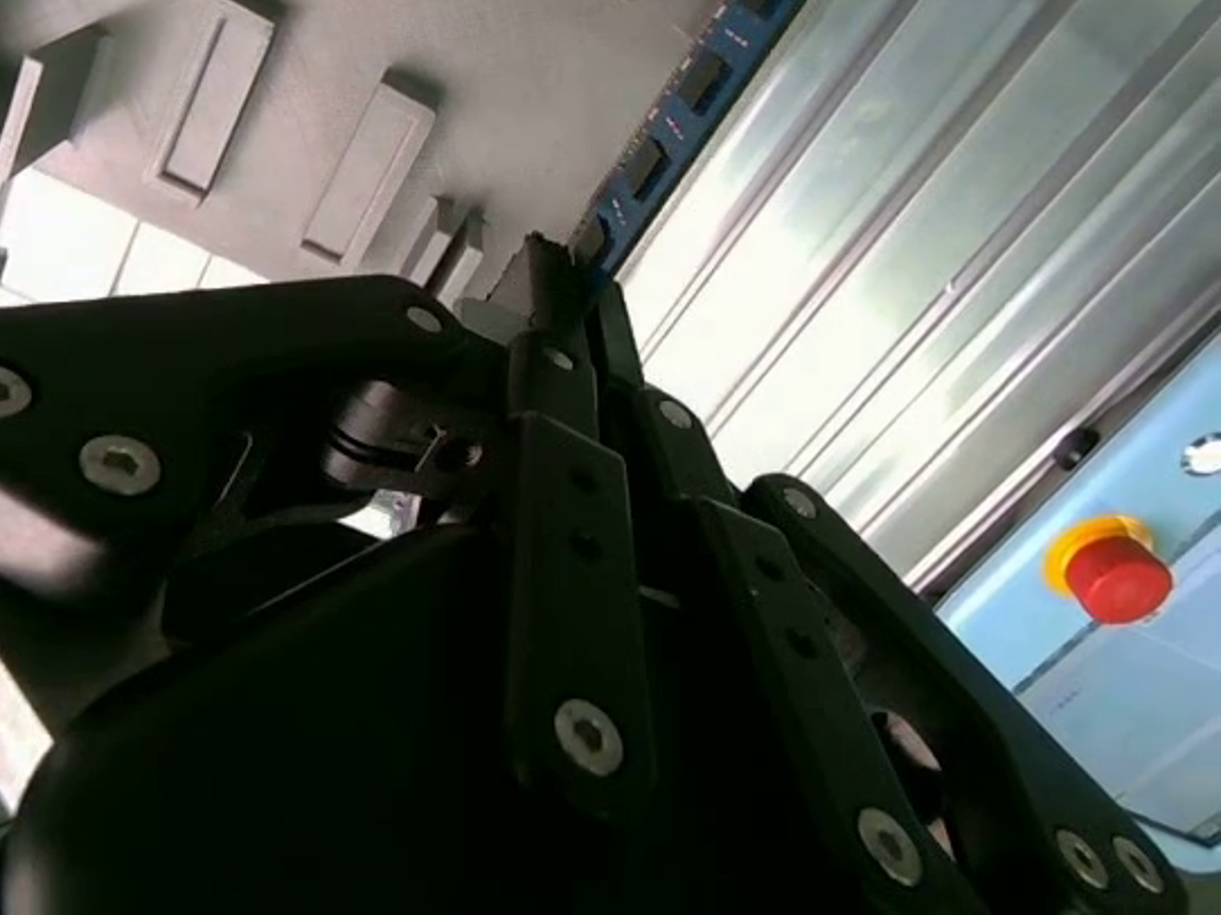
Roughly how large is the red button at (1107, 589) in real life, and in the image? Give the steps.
Actual span ≈ 2.7 cm
Edges: (1087, 610), (1146, 551)
Apparent span = √((1146 - 1087)² + (610 - 551)²) = 83 px
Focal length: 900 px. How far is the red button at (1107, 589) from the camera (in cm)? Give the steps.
Distance = focal length × actual span / apparent span = 900 × 2.7 / 83 = 29.3 cm
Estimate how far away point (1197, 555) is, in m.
0.32
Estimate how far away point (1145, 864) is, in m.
0.09
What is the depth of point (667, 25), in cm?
24.1
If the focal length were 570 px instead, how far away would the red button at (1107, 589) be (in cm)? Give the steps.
Distance = focal length × actual span / apparent span = 570 × 2.7 / 83 = 18.5 cm
